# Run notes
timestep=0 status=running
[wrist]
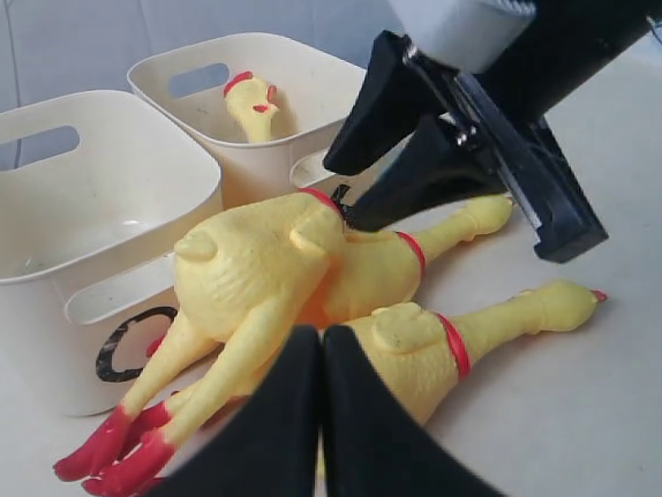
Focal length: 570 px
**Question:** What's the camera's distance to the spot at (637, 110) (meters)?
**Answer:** 0.736

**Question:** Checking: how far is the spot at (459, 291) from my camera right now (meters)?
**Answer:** 0.494

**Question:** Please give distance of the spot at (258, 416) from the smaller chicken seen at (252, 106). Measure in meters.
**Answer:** 0.554

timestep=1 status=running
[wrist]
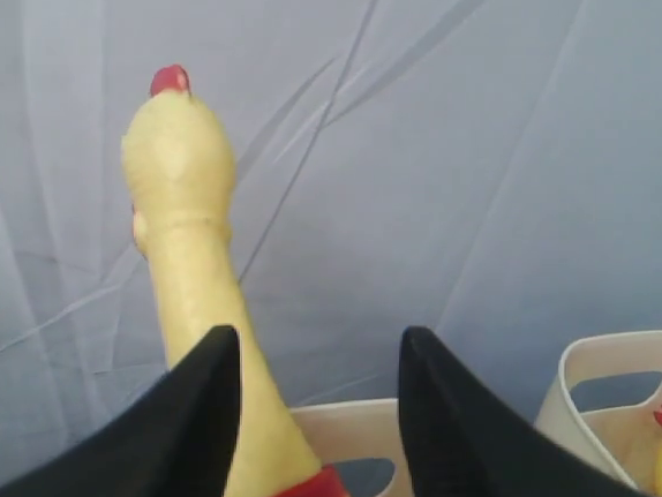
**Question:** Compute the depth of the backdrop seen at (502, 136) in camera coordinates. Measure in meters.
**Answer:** 0.367

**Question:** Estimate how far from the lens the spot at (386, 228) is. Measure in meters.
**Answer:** 0.382

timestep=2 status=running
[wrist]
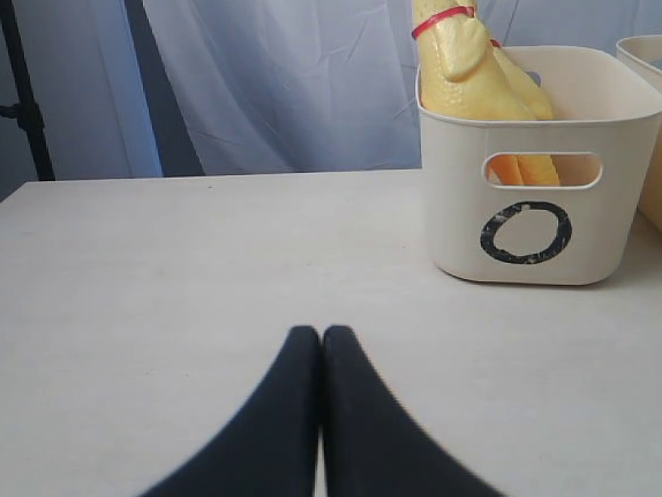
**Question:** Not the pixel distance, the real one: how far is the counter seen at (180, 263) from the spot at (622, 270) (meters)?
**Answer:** 0.385

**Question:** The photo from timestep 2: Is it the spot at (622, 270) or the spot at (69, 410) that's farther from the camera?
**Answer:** spot at (622, 270)

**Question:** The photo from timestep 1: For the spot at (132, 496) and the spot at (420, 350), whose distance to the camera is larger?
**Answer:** spot at (420, 350)

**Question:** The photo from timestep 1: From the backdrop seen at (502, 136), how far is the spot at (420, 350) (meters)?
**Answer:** 0.293

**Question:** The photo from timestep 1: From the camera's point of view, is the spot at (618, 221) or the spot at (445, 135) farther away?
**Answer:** spot at (618, 221)

